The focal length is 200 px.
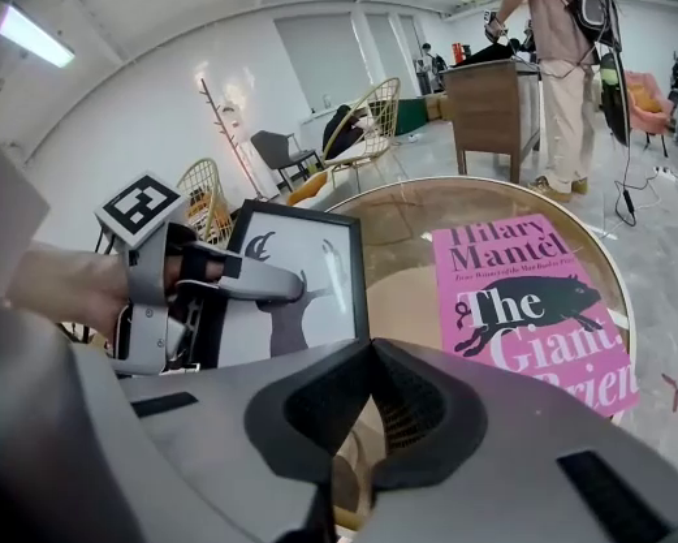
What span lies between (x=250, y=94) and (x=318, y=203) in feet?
8.32

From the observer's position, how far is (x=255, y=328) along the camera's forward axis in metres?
0.16

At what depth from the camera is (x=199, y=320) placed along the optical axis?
0.501 ft

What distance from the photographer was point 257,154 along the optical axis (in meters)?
2.32

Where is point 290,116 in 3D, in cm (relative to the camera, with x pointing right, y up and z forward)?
(-79.6, 223.5, 238.3)

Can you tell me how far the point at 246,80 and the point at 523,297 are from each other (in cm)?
345.9

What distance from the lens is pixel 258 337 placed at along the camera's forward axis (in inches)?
6.34

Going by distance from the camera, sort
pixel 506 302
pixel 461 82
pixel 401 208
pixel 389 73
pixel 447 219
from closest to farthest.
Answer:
pixel 506 302 < pixel 447 219 < pixel 401 208 < pixel 461 82 < pixel 389 73

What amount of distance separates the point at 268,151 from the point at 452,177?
6.265 ft

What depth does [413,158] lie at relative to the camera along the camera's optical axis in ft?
5.80

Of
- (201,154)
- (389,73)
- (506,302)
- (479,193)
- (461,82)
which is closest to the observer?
(506,302)

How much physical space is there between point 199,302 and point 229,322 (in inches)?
1.24

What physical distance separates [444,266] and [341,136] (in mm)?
2395

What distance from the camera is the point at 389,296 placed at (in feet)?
1.79

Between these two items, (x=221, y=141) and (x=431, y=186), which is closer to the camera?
(x=431, y=186)

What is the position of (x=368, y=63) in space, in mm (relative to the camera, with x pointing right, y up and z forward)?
(389, 3765, 2391)

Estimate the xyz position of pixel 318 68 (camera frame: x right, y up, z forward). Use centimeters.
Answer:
(-47.3, 313.5, 216.3)

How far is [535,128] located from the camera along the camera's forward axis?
30.30 inches

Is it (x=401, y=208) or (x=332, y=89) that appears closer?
(x=401, y=208)

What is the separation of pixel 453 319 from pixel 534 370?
0.260 feet

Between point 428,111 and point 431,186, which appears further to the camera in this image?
point 428,111

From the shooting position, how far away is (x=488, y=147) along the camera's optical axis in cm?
84.6

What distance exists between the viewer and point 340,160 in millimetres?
757
